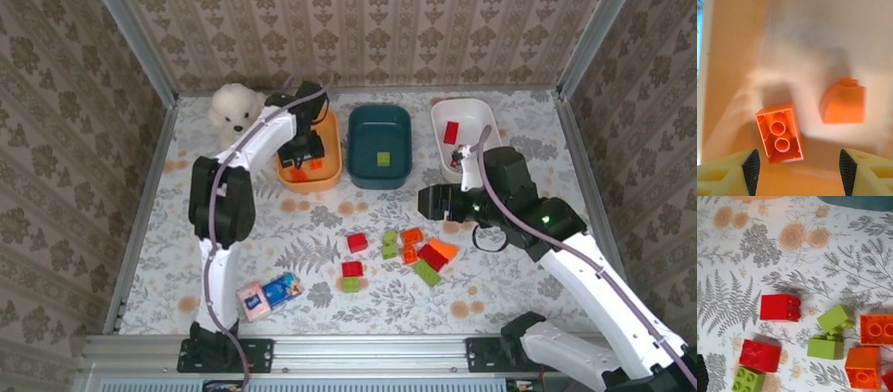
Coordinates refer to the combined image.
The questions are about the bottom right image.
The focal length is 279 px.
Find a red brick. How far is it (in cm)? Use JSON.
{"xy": [779, 308], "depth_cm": 33.7}
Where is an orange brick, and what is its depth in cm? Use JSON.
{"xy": [884, 330], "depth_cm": 28.8}
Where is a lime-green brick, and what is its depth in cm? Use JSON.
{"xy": [834, 318], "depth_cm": 30.2}
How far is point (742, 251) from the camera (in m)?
0.431
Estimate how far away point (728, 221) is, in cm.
46.4
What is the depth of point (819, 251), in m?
0.370
